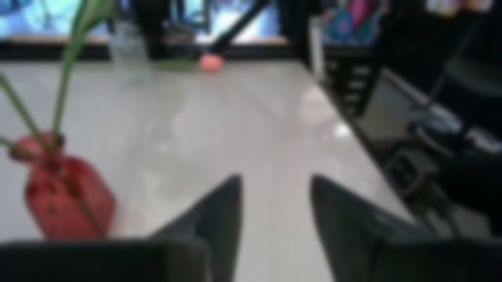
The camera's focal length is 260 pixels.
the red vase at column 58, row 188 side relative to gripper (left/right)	left
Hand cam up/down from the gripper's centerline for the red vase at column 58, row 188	down
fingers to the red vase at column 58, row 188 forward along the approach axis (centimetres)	9.4
